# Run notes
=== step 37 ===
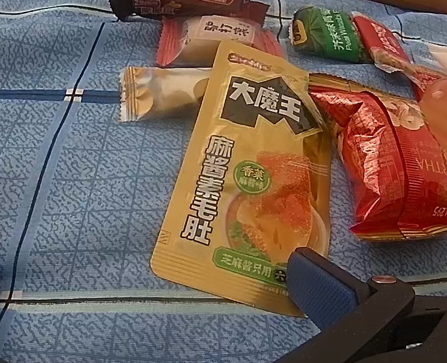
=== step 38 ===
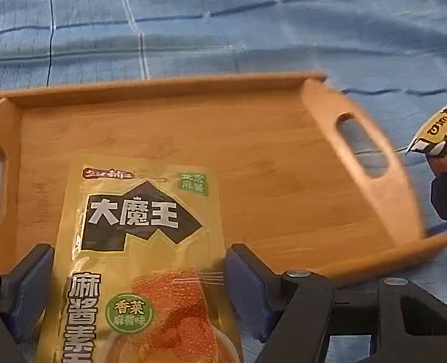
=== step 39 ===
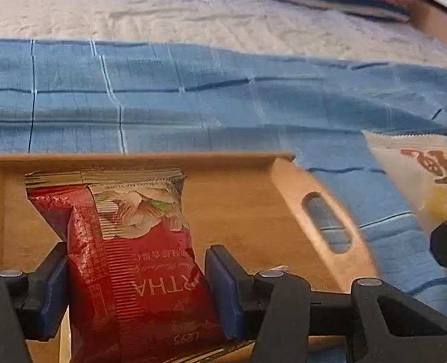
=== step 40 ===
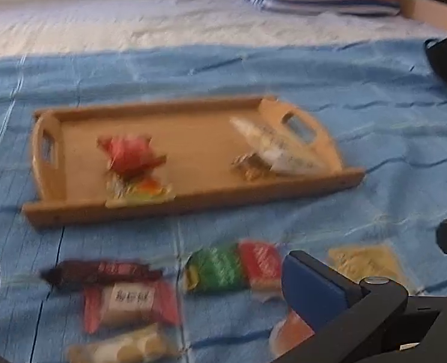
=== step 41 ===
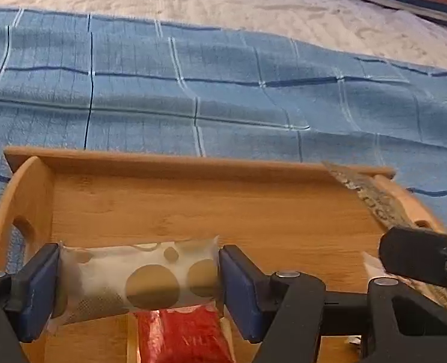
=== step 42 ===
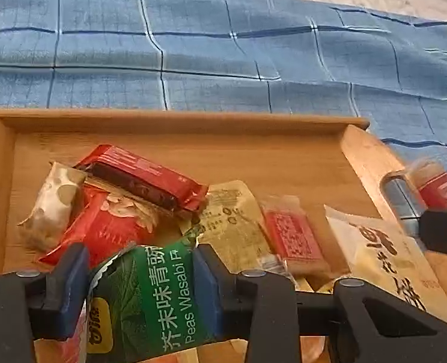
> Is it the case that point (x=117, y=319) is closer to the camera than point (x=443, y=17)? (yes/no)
yes
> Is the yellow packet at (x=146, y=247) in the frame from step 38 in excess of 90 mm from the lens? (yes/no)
yes
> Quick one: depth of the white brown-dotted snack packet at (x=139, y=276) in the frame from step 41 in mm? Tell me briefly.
Roughly 136 mm.
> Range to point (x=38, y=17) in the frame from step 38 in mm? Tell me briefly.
Point (x=38, y=17) in the frame from step 38 sits about 539 mm away.
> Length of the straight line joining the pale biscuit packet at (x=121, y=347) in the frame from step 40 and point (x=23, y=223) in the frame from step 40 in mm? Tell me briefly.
Best guess: 190 mm.
